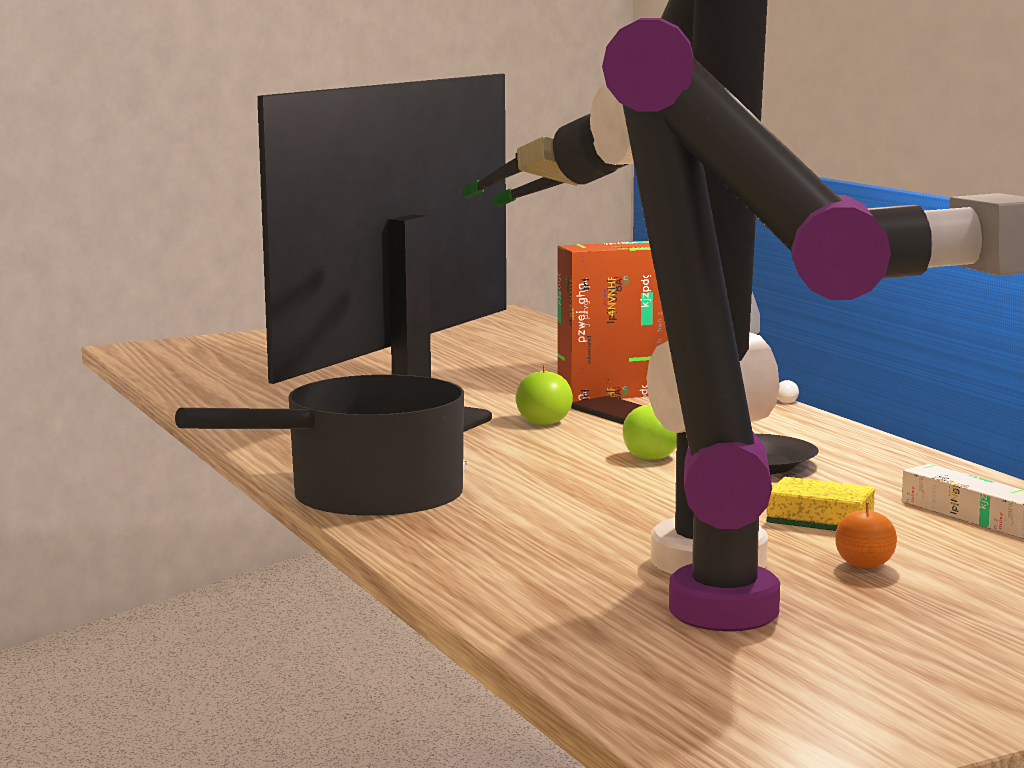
The depth at the monitor at <380, 221> is 2.2 m.
A string stretched from the ball at <788, 391> to the spot at pixel <795, 549> would measure 0.6 m.
Judging by eye, the ball at <788, 391> is 2.4 m from the camera.
The distance from the camera to the pot at <363, 445> is 1.9 m.
The depth of the sponge at <816, 502> is 1.8 m.
